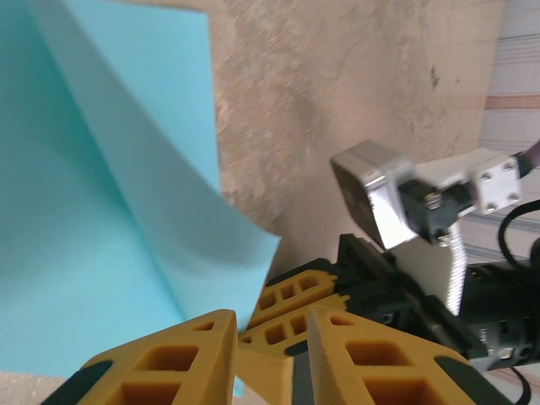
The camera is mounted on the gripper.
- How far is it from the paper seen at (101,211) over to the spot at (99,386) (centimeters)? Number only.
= 7.0
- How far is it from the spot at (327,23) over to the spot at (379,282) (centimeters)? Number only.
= 15.0
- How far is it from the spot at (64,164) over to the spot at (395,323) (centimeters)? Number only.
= 14.6
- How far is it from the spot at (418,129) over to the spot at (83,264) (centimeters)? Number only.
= 33.9
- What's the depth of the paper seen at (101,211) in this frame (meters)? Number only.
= 0.114
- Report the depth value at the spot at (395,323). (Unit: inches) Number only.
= 5.8
